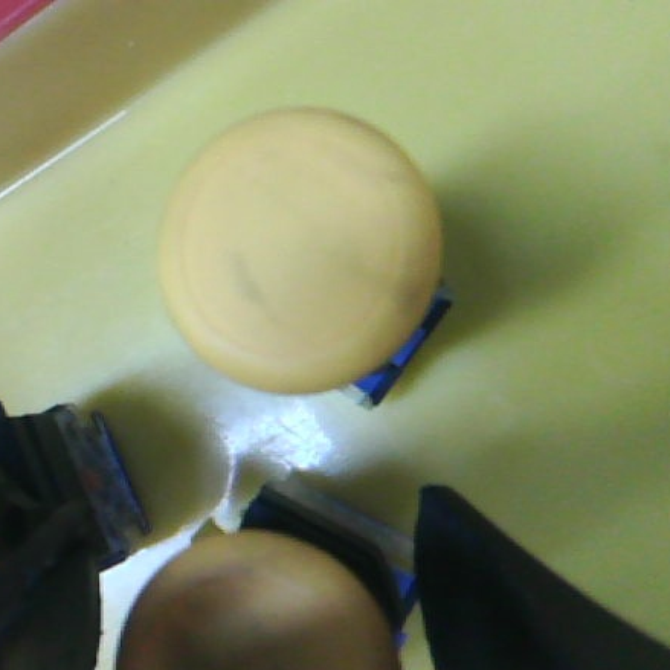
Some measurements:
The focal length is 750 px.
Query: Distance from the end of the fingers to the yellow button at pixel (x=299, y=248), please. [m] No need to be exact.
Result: 0.05 meters
